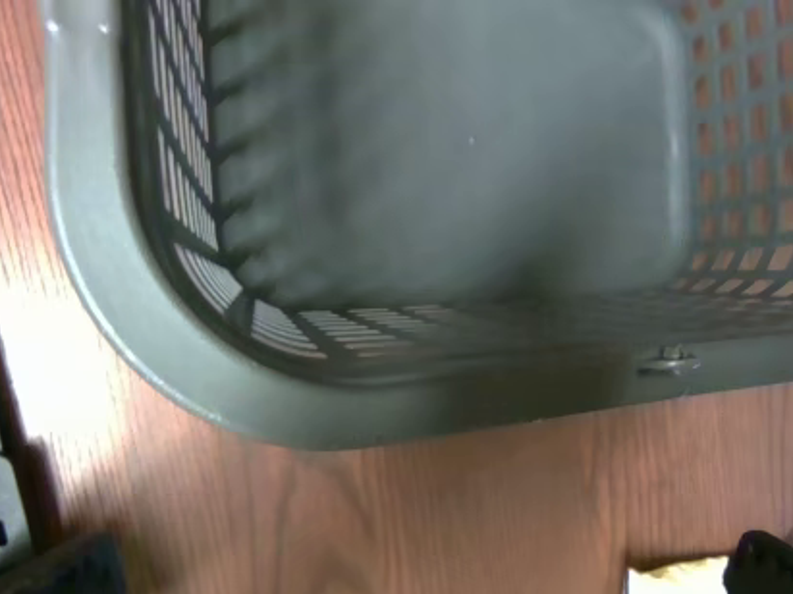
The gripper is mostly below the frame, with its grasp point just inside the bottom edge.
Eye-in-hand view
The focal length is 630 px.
Operator: How far are the fingers' ends from the grey basket at (442, 215)?
(A) 53.7 centimetres
(B) 36.0 centimetres
Robot: (B)
